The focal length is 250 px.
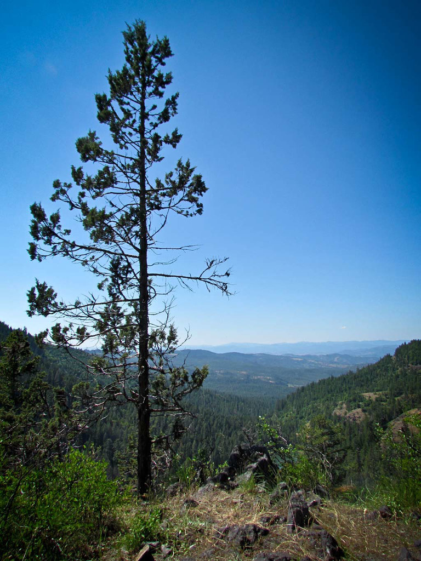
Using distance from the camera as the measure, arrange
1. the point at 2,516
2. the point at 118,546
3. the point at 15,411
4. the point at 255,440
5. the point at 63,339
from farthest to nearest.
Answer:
the point at 15,411, the point at 255,440, the point at 63,339, the point at 118,546, the point at 2,516

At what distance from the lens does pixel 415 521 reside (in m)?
2.69

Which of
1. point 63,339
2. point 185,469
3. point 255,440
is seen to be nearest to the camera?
point 185,469

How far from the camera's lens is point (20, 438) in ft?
34.0

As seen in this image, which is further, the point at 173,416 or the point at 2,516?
the point at 173,416

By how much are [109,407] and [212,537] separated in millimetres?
4993

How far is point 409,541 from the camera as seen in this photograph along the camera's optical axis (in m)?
2.39

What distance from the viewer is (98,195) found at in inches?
313

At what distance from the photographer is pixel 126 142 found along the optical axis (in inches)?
329

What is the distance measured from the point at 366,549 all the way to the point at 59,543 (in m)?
3.03

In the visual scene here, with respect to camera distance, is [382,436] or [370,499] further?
[382,436]

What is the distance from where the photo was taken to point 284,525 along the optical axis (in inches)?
114

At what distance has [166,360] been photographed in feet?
23.6

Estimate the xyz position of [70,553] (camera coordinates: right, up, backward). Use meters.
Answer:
(-1.44, -2.80, -2.52)

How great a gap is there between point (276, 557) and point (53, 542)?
7.31 ft

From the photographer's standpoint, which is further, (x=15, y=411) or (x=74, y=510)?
(x=15, y=411)

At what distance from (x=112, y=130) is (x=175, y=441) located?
10.0m

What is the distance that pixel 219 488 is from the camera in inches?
194

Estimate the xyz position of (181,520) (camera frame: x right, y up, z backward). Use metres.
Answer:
(-0.40, -3.26, -3.33)

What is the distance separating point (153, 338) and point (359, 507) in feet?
18.6

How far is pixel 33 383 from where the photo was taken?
14016mm

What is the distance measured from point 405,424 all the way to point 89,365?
25.1 feet

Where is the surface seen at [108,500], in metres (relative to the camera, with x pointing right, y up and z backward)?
(-1.32, -2.84, -3.17)
